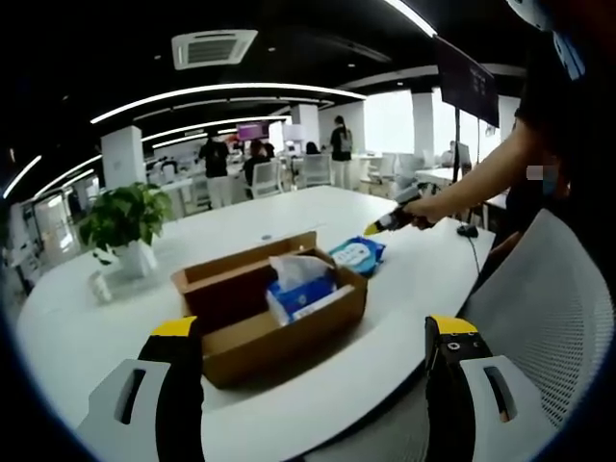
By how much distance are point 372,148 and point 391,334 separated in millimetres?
5925

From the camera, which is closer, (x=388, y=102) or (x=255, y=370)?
(x=255, y=370)

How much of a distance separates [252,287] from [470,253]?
0.624m

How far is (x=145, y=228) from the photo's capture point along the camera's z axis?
41.4 cm

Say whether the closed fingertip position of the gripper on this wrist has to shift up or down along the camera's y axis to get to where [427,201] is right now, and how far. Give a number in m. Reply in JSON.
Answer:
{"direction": "up", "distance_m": 0.115}

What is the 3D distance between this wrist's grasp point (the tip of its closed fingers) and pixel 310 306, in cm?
20.0

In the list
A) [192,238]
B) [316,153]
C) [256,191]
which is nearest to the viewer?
[192,238]

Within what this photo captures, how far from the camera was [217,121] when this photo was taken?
5.623 meters

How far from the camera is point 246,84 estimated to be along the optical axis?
10.632ft

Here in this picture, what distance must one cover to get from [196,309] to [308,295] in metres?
0.211

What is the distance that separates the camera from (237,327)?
1.105ft

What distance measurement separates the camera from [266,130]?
10.873 ft

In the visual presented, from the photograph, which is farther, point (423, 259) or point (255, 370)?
point (423, 259)

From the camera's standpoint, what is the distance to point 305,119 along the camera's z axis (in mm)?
6199

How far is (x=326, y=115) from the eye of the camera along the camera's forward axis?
6386 mm

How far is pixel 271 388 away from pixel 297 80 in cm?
569.0

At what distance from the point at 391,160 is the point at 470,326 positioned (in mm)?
4474

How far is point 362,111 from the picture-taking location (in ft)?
17.355

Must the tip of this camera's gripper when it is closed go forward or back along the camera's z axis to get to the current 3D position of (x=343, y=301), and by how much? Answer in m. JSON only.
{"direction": "forward", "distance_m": 0.176}

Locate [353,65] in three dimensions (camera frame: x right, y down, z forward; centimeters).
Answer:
(76.0, -319.1, 296.8)

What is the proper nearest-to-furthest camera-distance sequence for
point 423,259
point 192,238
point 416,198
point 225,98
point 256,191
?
point 416,198 < point 423,259 < point 192,238 < point 256,191 < point 225,98

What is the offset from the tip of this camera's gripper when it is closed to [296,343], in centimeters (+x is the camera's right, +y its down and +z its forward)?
(-2.4, 11.8, 14.5)

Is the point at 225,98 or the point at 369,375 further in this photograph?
the point at 225,98

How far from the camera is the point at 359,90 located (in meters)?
4.920

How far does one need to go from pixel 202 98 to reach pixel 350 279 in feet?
18.470

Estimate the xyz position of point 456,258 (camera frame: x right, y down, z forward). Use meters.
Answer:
(0.419, 0.085, 0.492)

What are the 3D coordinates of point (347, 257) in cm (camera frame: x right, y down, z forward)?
(8.1, 6.7, 49.0)
